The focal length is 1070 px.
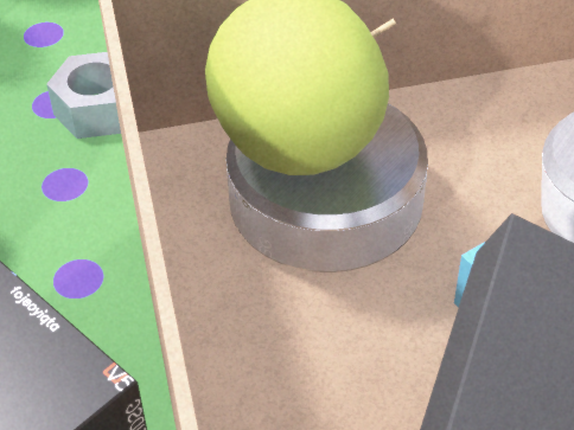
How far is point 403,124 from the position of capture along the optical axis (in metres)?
0.461

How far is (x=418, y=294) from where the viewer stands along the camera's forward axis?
0.444 m

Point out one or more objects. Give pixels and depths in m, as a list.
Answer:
- can (335, 203): 0.431 m
- nut (82, 108): 0.499 m

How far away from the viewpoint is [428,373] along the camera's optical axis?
0.418 meters

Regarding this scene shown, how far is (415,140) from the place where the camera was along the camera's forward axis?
45.5 cm

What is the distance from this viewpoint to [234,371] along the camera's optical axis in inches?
16.50

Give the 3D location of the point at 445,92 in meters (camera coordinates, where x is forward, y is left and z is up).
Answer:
(0.527, -0.077, 0.060)

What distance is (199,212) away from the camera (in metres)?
0.476

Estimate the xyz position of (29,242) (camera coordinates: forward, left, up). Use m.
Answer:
(0.469, 0.114, -0.012)

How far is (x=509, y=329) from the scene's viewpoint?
0.305 m

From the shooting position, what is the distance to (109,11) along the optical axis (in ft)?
1.260
